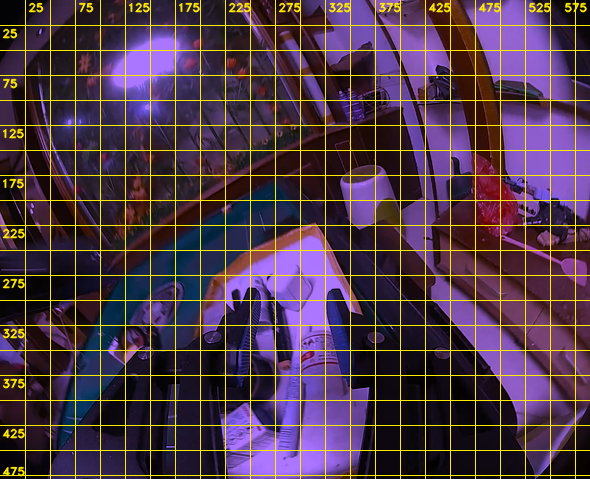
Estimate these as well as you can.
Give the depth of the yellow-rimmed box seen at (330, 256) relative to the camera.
approx. 25.6cm
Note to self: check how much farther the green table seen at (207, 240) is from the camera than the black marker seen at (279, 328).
approx. 38.7cm
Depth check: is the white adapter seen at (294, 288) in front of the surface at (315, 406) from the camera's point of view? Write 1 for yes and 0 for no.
0
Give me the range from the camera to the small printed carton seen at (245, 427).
approx. 13.8cm
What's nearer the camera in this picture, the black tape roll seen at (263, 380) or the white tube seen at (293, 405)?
the white tube
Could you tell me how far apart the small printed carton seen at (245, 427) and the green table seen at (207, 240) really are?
approx. 55.4cm
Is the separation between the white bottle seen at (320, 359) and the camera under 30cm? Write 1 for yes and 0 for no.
1
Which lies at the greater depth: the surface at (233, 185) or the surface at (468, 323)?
the surface at (233, 185)
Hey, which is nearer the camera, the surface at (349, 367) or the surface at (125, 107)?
the surface at (349, 367)
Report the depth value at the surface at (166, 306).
approx. 42.8cm
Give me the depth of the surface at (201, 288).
approx. 42.9cm
